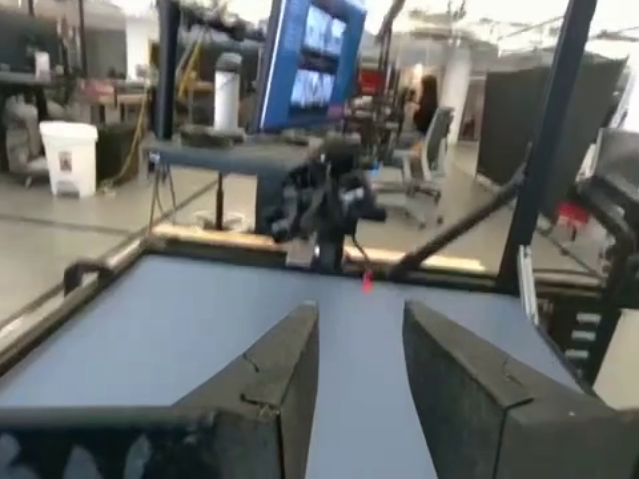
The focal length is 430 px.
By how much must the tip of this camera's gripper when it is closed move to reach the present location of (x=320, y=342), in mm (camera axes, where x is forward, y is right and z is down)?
(525, -10, 132)

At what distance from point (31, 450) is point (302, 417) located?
47 millimetres

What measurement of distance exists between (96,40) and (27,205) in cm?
228.1

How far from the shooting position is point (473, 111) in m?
5.008

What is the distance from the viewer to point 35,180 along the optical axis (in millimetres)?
4278

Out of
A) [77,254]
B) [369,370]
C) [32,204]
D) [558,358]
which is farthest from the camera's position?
[32,204]

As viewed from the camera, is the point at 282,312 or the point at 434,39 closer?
the point at 282,312

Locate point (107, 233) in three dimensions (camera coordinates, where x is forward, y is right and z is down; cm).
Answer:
(328.7, -161.9, -4.5)

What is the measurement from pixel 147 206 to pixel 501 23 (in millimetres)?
4182

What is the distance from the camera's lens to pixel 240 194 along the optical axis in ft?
12.251

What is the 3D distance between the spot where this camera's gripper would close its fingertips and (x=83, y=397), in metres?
0.487

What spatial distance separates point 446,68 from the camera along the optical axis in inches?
191.98

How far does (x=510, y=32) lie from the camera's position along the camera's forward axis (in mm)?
4690

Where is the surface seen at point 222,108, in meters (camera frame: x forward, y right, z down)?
(1.474, -0.329, -0.446)

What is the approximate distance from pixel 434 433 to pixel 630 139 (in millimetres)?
4520

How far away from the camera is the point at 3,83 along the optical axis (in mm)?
4066

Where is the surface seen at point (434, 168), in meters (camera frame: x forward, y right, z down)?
(4.271, 1.140, -0.705)

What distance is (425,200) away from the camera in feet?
14.916

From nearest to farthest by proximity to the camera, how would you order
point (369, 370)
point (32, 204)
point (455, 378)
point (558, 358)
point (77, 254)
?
1. point (455, 378)
2. point (369, 370)
3. point (558, 358)
4. point (77, 254)
5. point (32, 204)

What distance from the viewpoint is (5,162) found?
4214 millimetres

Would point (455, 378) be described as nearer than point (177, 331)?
Yes

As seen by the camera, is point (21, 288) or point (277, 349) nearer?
point (277, 349)

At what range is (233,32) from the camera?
131.4 centimetres

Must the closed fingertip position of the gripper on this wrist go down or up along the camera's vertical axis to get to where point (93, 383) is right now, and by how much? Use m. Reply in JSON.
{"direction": "down", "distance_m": 0.149}

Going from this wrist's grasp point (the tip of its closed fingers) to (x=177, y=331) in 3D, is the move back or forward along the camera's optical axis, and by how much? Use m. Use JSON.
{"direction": "forward", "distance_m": 0.510}

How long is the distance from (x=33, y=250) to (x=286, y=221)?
286.8cm

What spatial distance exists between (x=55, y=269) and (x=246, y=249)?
2.288 m
